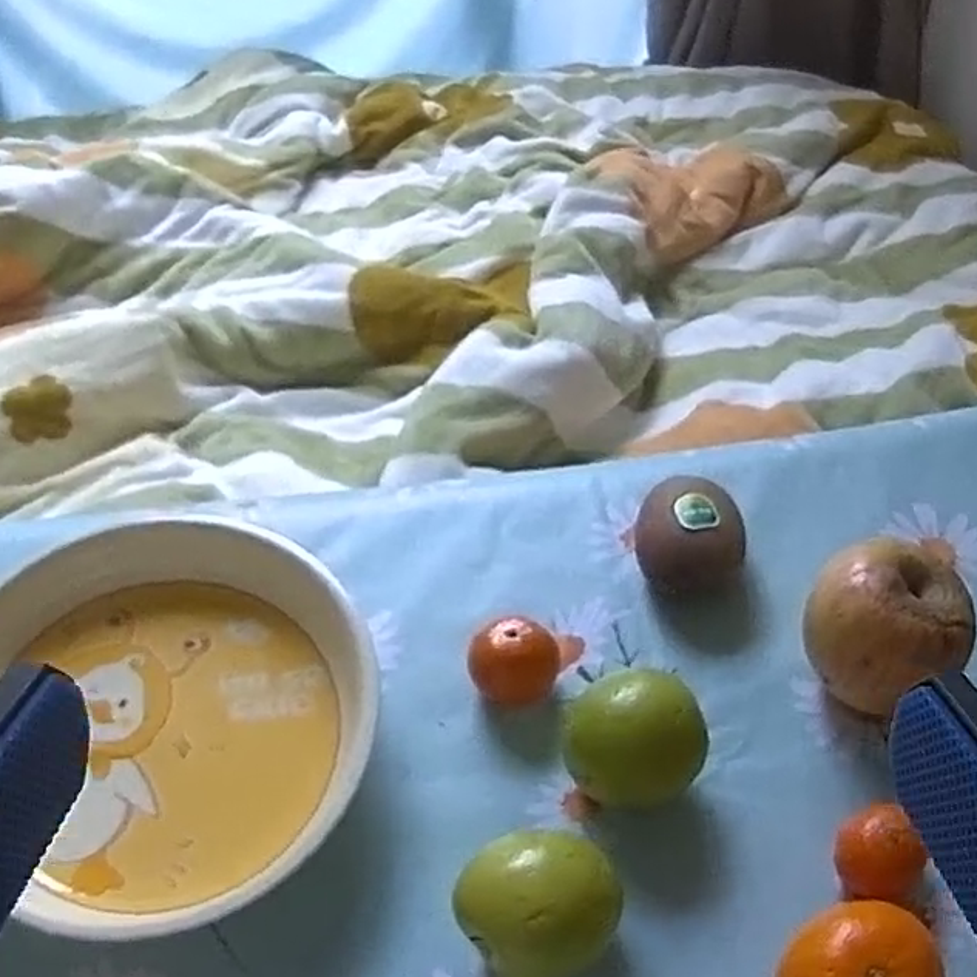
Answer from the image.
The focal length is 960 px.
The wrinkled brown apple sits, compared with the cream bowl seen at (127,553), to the right in the photo.
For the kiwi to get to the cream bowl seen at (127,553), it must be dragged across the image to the left.
